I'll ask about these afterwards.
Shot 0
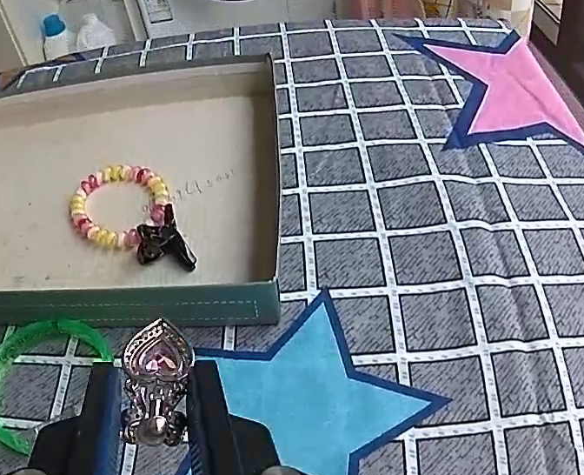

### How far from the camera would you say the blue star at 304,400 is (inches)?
9.6 inches

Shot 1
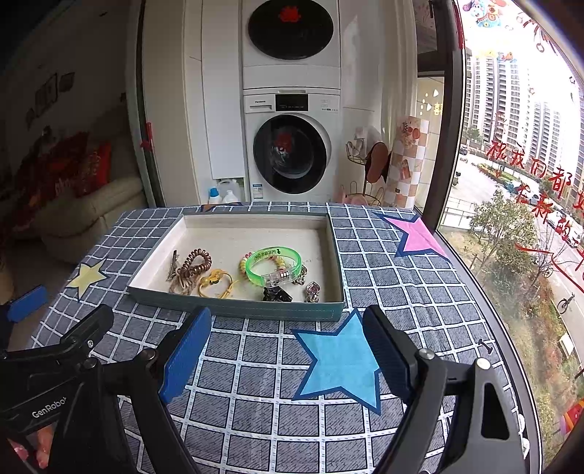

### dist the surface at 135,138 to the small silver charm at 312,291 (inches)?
52.9 inches

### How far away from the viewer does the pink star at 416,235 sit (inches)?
15.8 inches

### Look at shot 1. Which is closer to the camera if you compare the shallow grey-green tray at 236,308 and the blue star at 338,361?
the blue star

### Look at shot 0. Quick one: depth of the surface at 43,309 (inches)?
10.2 inches

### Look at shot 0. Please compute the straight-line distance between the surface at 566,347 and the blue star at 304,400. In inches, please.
5.6 inches

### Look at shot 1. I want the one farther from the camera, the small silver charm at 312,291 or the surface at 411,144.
the surface at 411,144

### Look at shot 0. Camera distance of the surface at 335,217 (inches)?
12.5 inches

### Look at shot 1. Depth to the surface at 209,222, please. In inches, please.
16.6 inches

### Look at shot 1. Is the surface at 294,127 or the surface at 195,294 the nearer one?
the surface at 195,294

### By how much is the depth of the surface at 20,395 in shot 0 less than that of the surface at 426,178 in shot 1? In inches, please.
30.7 inches

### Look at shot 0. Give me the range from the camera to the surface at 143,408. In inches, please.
4.5 inches

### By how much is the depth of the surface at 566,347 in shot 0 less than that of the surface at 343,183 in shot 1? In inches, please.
47.6 inches

